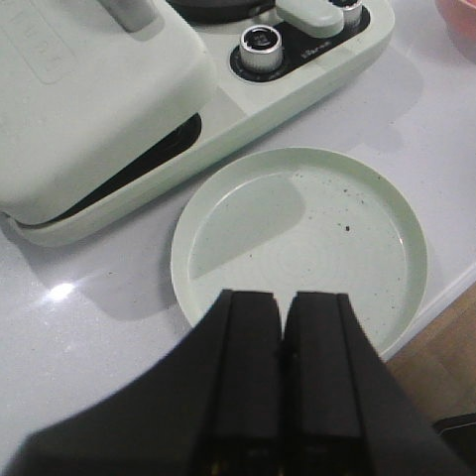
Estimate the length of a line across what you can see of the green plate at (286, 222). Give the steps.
True span ≈ 18.4 cm
Edge pixels: (178, 225), (426, 262)
Span in the image = √((426 - 178)² + (262 - 225)²) = 251 px
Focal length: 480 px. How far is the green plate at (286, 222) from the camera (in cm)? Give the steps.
Depth = focal length · true span / span in the image = 480 · 18.4 / 251 = 35.2 cm
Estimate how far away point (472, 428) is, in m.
0.921
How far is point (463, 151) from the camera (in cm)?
42.3
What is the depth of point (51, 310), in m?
0.351
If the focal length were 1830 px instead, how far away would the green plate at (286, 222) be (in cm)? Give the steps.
Depth = focal length · true span / span in the image = 1830 · 18.4 / 251 = 134.2 cm
